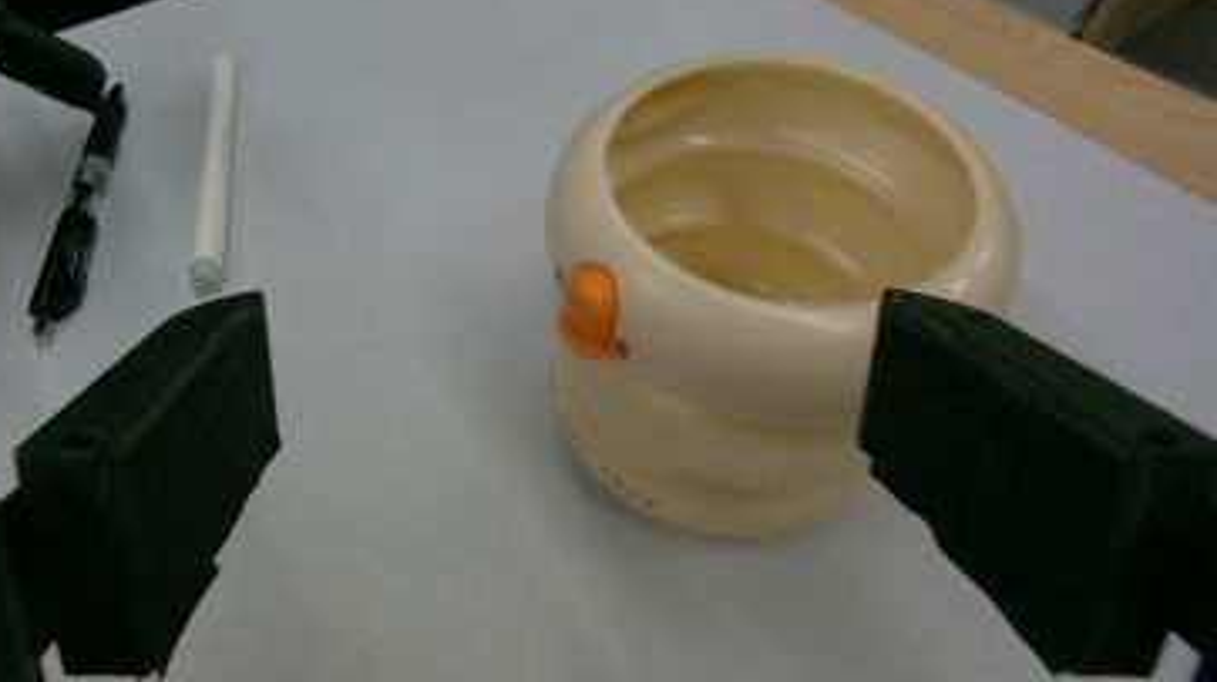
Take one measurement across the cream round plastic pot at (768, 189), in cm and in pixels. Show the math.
Actual size ≈ 12.6 cm
Edge pixels: (594, 468), (896, 89)
Size in the image = √((896 - 594)² + (468 - 89)²) = 485 px
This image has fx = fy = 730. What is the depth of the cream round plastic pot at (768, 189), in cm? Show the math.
Distance from the camera = focal length × actual size / size in the image = 730 × 12.6 / 485 = 19.0 cm
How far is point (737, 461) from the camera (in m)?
0.167
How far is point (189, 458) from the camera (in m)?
0.074
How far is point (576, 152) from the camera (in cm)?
17.4
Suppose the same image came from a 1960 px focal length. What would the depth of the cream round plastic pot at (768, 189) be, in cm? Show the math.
Distance from the camera = focal length × actual size / size in the image = 1960 × 12.6 / 485 = 50.9 cm
